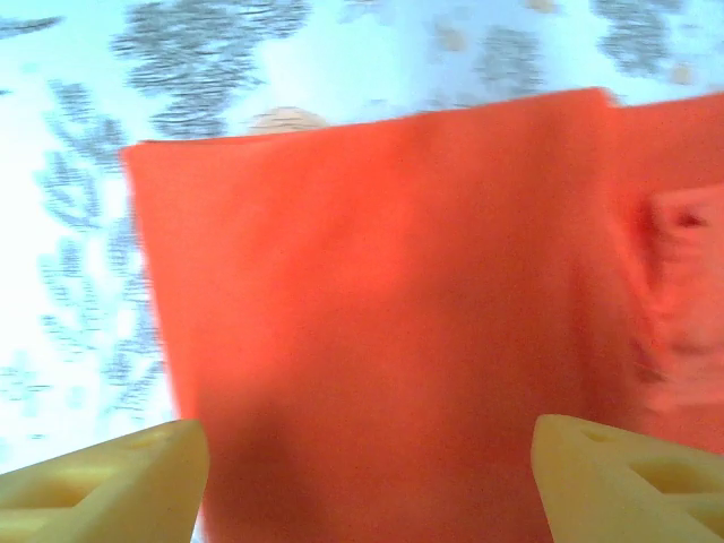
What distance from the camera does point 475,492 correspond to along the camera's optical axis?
0.484 ft

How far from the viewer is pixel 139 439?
8.1 centimetres

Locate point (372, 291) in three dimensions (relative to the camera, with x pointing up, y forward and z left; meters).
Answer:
(-0.006, 0.141, -0.002)

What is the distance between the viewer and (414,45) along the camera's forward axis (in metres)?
0.180

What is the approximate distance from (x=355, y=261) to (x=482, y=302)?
4.8 centimetres

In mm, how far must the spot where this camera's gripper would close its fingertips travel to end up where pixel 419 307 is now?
60

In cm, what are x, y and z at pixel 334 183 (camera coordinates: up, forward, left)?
(2.8, 14.0, 1.0)

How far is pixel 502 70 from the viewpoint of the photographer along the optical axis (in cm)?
19.5

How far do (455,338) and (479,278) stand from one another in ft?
0.073

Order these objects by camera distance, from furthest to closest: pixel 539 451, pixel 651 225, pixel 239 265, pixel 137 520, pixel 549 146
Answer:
pixel 651 225 → pixel 549 146 → pixel 239 265 → pixel 539 451 → pixel 137 520

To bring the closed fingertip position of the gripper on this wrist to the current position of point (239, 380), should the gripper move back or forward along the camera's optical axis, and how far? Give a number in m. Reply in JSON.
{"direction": "forward", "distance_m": 0.037}

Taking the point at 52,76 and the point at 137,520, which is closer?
the point at 137,520

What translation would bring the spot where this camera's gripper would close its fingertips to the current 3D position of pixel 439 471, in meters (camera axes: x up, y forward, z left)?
(-0.030, 0.051, -0.023)

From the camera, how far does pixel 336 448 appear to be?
136 mm

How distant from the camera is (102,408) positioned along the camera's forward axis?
0.137 meters

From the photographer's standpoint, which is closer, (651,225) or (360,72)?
(360,72)

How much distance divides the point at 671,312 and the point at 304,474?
0.164 m

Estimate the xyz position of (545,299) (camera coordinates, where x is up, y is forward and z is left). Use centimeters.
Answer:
(-1.0, 16.1, -6.6)

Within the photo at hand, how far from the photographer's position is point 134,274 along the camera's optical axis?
0.141 m

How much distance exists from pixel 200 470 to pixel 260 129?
11.3 centimetres

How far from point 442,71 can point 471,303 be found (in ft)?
0.329

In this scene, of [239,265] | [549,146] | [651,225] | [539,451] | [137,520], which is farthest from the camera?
[651,225]

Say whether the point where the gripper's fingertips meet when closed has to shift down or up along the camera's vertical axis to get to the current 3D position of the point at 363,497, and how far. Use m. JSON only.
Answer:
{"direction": "down", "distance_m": 0.035}

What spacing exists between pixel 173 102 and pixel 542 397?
16.4 cm

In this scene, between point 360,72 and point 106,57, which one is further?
point 360,72

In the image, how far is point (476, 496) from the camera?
0.484 ft

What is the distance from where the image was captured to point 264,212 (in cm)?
13.5
